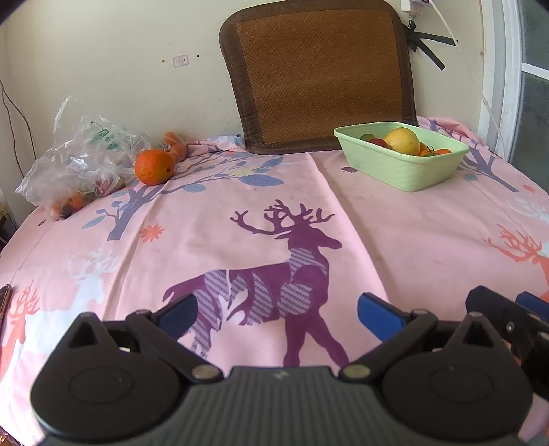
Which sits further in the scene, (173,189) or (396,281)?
(173,189)

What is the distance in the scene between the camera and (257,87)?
45.6cm

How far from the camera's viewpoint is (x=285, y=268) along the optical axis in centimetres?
21.1

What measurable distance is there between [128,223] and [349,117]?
0.46 m

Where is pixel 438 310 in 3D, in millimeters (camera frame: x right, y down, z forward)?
(120, 56, 161)

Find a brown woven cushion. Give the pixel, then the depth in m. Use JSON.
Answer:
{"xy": [318, 75], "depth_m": 0.438}

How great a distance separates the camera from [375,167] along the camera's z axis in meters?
0.32

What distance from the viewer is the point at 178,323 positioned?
0.11 metres

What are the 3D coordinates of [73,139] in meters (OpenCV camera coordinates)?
(-0.412, -0.192, 0.354)

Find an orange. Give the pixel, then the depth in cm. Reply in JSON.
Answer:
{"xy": [154, 166], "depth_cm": 36.6}

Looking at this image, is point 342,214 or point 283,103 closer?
point 342,214

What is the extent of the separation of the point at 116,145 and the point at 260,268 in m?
0.43

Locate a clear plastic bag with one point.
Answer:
(73, 161)

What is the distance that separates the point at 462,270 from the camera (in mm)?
185

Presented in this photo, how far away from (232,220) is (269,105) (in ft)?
1.06

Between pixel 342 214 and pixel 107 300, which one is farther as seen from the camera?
pixel 342 214

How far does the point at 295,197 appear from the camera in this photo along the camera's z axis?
30.2cm

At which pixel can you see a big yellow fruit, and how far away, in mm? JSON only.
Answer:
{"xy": [402, 140], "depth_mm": 302}

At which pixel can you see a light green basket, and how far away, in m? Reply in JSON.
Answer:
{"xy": [401, 164], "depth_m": 0.267}

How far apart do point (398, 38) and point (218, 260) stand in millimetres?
553

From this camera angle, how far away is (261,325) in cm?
17.2

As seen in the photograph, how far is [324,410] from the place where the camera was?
4.6 cm
